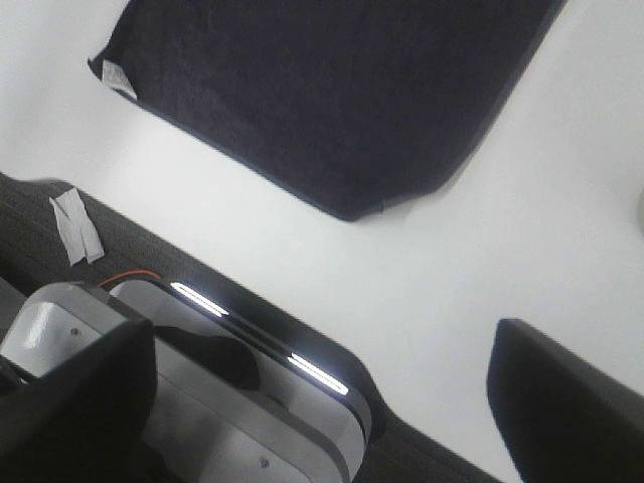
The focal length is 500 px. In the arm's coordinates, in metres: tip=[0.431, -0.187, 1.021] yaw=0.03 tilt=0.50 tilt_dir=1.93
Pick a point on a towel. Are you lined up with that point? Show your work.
Towel: at (332, 91)
Where the gripper would land: (375, 301)
Error right in the image ≈ -0.035 m
Error up in the image ≈ 0.172 m
Image right, in the arm's axes = (cos(yaw), sin(yaw)) = (cos(0.03), sin(0.03)) = (1.000, 0.030)
Image up, in the arm's axes = (-sin(yaw), cos(yaw)) = (-0.030, 1.000)
Move = error right × image right + error up × image up = -0.035 × (1.000, 0.030) + 0.172 × (-0.030, 1.000) = (-0.040, 0.171) m
New position = tip + move = (0.431, -0.187) + (-0.040, 0.171) = (0.391, -0.016) m
Length of the move = √((-0.040)² + 0.171²) = 0.176 m
Lined up (within 0.02 m)? 0.176 ≥ 0.02, so no
